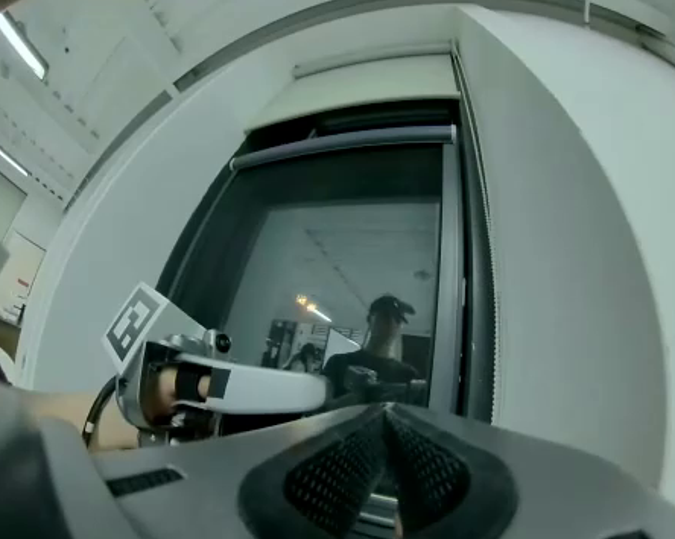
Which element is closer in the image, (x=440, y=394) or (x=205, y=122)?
(x=440, y=394)

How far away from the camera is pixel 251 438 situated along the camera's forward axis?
0.06 metres

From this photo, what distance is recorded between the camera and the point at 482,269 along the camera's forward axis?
27.4cm

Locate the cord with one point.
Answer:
(494, 301)

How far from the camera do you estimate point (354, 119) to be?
655mm

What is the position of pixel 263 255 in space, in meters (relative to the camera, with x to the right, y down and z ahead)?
(-0.168, -0.032, 0.526)

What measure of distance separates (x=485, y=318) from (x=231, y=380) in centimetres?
27.4

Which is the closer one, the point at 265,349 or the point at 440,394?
the point at 440,394

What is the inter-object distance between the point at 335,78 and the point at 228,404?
1.08 meters

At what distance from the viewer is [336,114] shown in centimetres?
65.9

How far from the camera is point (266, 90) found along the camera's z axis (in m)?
0.86

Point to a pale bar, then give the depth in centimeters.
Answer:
(342, 148), 57.4 centimeters

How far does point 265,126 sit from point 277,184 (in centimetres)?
30.6

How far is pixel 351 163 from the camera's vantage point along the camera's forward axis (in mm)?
562

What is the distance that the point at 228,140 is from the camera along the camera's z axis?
75.0 centimetres

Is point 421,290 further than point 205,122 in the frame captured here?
No

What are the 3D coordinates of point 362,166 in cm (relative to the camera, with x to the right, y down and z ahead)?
(5.6, -25.5, 54.3)

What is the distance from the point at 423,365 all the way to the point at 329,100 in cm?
81.4

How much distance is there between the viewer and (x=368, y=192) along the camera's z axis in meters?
0.50
